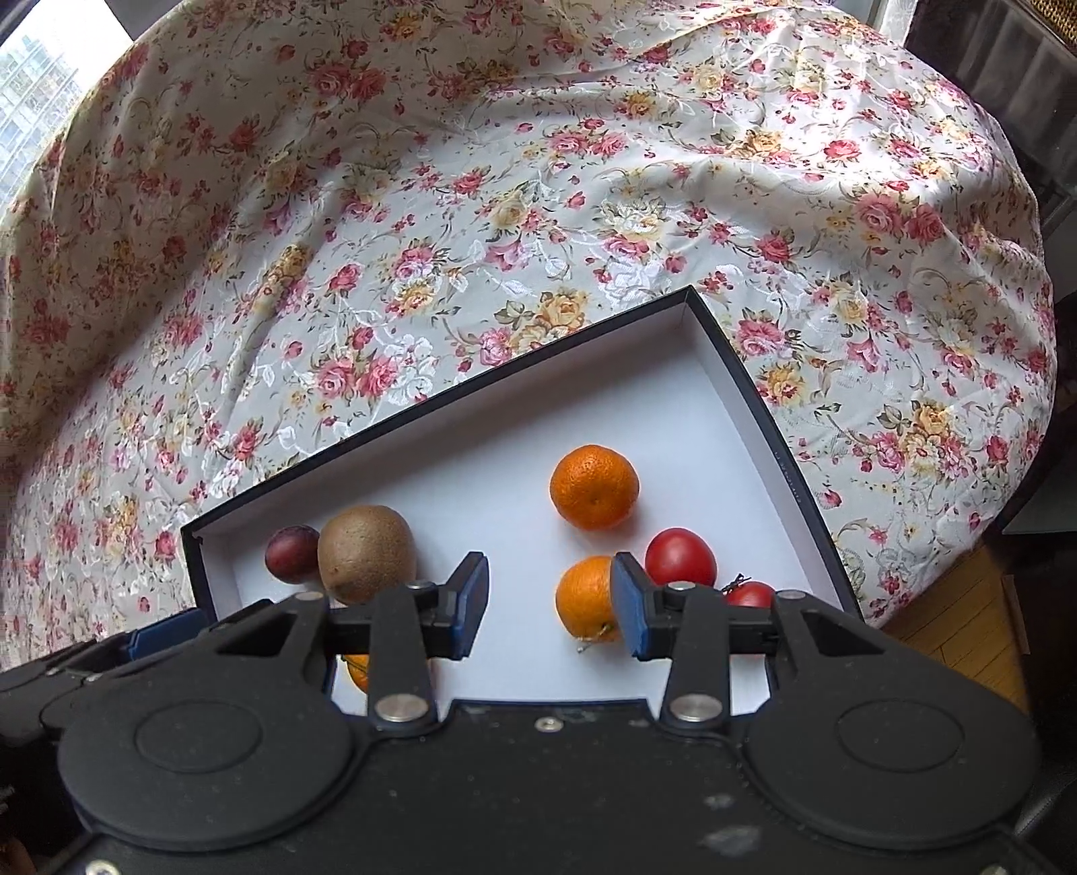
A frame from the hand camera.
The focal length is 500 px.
- Width of the orange at column 592, row 484 greater than 4 inches?
- No.
- Depth check: which is nearer the camera, the black-rimmed white box at column 652, row 384 or the kiwi at column 368, row 545? Tell me briefly.
- That would be the kiwi.
- Give an estimate of the distance between the orange at column 592, row 484 and the kiwi at column 368, row 545. Answer in inches. Tell me briefly.
- The distance is about 4.3 inches.
